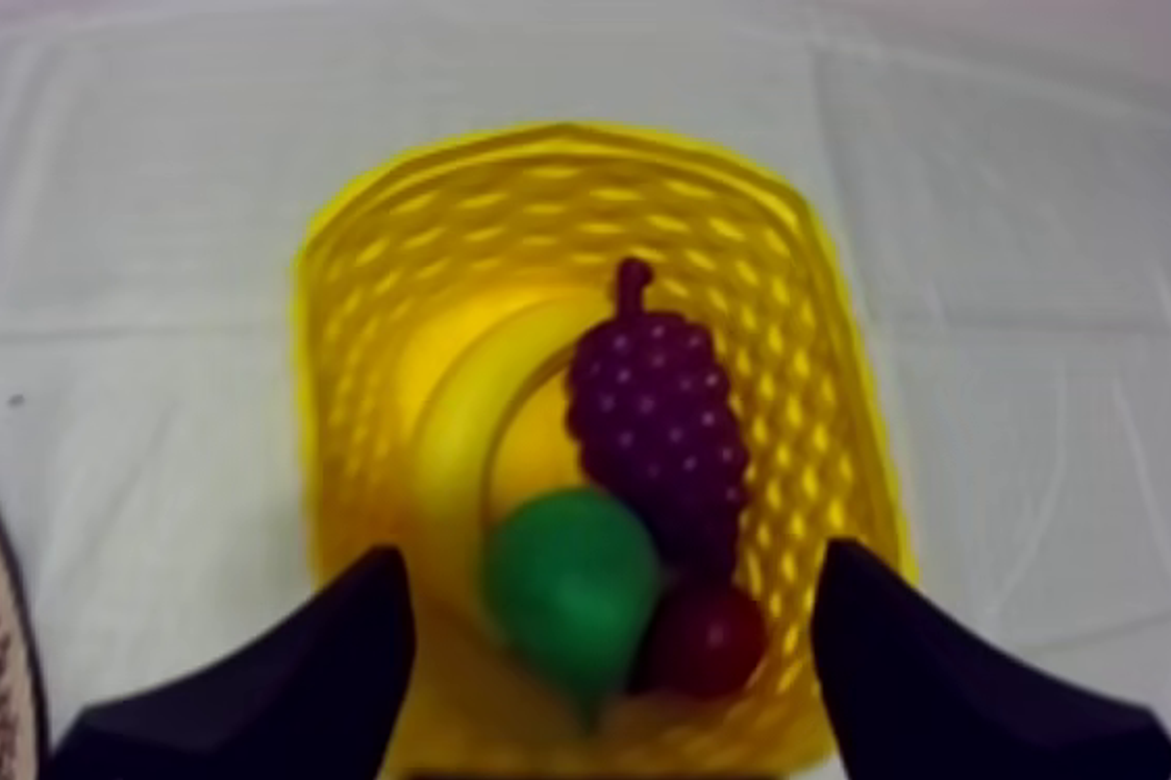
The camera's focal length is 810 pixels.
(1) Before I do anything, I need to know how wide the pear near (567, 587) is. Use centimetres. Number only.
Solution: 6.1
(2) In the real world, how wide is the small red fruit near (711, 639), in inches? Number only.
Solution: 1.5
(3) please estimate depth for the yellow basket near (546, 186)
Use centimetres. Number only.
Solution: 27.8
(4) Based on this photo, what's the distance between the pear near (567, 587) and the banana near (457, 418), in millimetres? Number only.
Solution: 85
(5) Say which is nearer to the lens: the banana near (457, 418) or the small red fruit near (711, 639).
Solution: small red fruit
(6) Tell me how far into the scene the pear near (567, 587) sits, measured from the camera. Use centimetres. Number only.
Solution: 25.4
